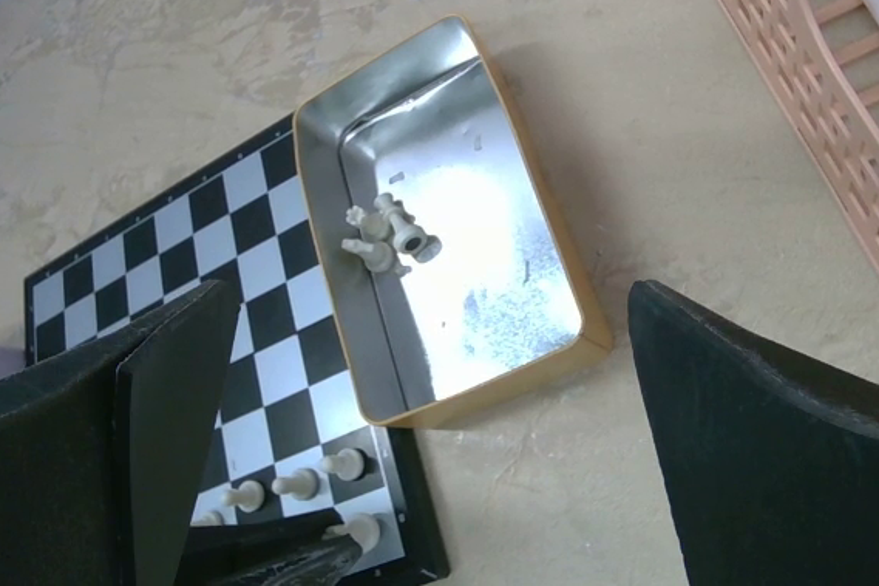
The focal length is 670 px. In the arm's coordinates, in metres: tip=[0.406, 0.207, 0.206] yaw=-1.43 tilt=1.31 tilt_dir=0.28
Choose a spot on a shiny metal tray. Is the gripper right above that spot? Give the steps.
Shiny metal tray: at (464, 331)
Spot straight below the gripper: (627, 395)
Offset right in the picture: about -0.079 m
Offset up in the picture: about 0.037 m
Picture right, in the arm's axes = (cos(yaw), sin(yaw)) = (cos(-1.43), sin(-1.43)) = (0.140, -0.990)
Picture up, in the arm's axes = (-sin(yaw), cos(yaw)) = (0.990, 0.140)
Move = offset right * picture right + offset up * picture up = -0.079 * (0.140, -0.990) + 0.037 * (0.990, 0.140) = (0.026, 0.083) m
Goal = tip + move = (0.406, 0.207) + (0.026, 0.083) = (0.432, 0.290) m
Length of the move = sqrt(0.026^2 + 0.083^2) = 0.087 m
Lined up (within 0.02 m)? 0.087 >= 0.02, so no
